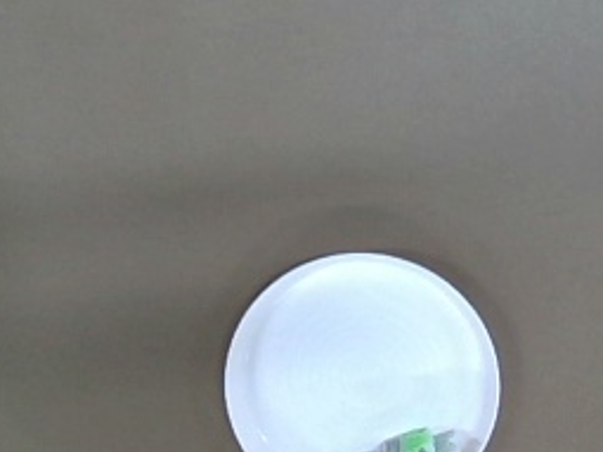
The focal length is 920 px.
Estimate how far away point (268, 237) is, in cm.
61.6
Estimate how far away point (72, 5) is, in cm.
60.0
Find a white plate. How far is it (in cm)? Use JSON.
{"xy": [360, 349], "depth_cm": 61.5}
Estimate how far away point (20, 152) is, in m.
0.614
